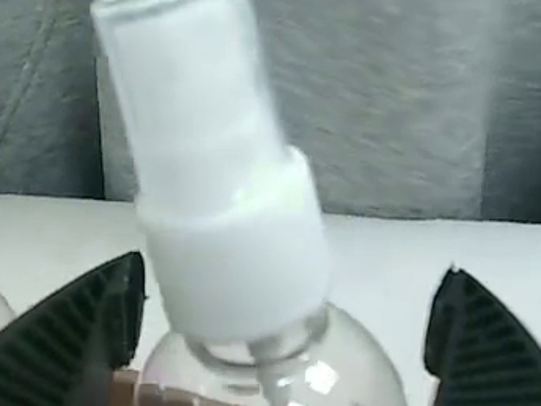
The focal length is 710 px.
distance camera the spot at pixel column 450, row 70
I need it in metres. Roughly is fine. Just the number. 0.26
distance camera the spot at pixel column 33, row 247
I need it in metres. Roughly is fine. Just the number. 0.29
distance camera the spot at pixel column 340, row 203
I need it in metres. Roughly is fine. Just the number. 0.29
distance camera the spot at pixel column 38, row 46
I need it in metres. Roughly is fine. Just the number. 0.32
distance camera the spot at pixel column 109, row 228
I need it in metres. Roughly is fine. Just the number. 0.30
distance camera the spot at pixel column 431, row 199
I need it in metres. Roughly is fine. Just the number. 0.29
